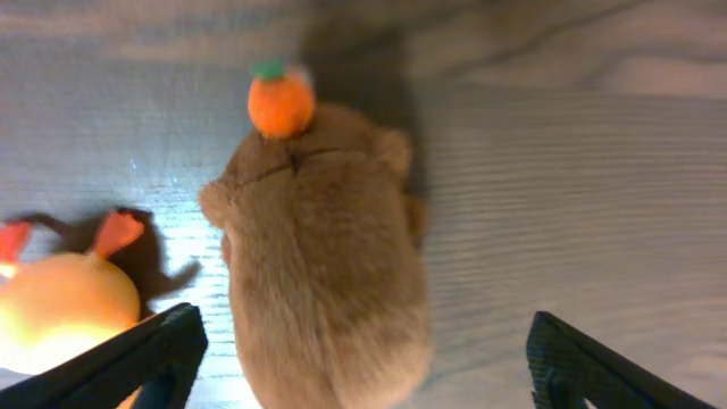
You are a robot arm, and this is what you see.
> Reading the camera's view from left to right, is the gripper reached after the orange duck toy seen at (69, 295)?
yes
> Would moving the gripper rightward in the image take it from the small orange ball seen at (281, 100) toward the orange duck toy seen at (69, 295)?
no
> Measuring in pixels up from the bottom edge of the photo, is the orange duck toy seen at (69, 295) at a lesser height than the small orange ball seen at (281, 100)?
yes
